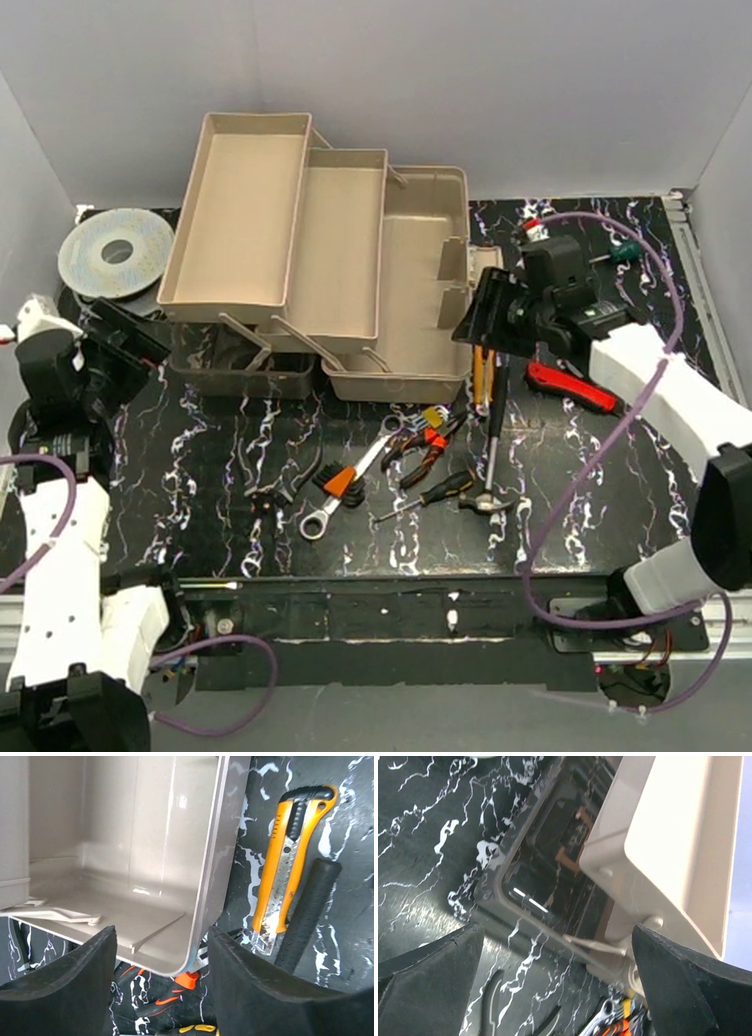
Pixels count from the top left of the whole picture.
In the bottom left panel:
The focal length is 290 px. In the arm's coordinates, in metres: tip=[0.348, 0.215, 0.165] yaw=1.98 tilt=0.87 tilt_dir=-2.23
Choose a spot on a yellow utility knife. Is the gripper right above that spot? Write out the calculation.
Yellow utility knife: pixel (287, 859)
Where the gripper would land: (220, 899)
Error right in the image ≈ 0.051 m
Error up in the image ≈ 0.035 m
Image right, in the arm's axes = (cos(yaw), sin(yaw)) = (cos(1.98), sin(1.98)) = (-0.398, 0.917)
Image up, in the arm's axes = (-sin(yaw), cos(yaw)) = (-0.917, -0.398)
Move = error right × image right + error up × image up = 0.051 × (-0.398, 0.917) + 0.035 × (-0.917, -0.398) = (-0.052, 0.033) m
New position = tip + move = (0.348, 0.215) + (-0.052, 0.033) = (0.296, 0.248) m
Distance to move = √((-0.052)² + 0.033²) = 0.062 m
Lined up (within 0.02 m)? 0.062 ≥ 0.02, so no
